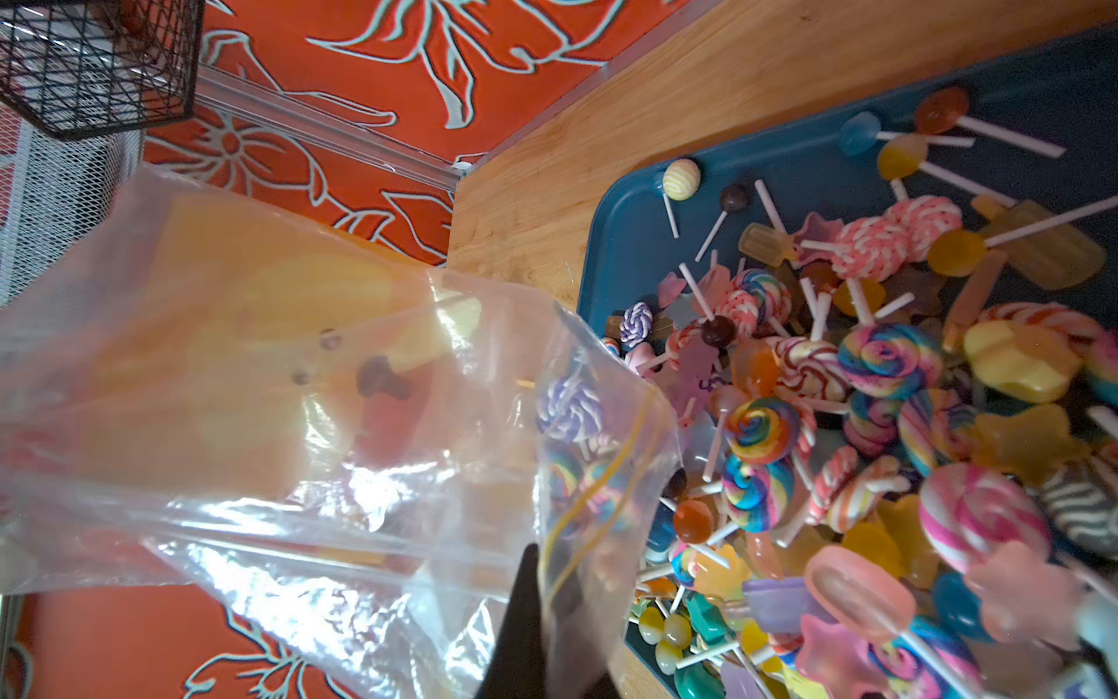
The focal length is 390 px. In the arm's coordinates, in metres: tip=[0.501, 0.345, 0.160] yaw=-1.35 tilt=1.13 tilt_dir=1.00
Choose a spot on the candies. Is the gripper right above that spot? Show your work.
Candies: at (878, 394)
Spot straight below the gripper: (732, 528)
Error right in the image ≈ 0.042 m
Error up in the image ≈ 0.041 m
Image right, in the arm's axes = (cos(yaw), sin(yaw)) = (cos(-1.35), sin(-1.35)) = (0.219, -0.976)
Image up, in the arm's axes = (-sin(yaw), cos(yaw)) = (0.976, 0.219)
Move = error right × image right + error up × image up = 0.042 × (0.219, -0.976) + 0.041 × (0.976, 0.219) = (0.049, -0.032) m
Target = tip + move = (0.501, 0.345) + (0.049, -0.032) = (0.550, 0.313) m
Length of the move = √(0.049² + (-0.032)²) = 0.059 m
Lined up (within 0.02 m)? 0.059 ≥ 0.02, so no
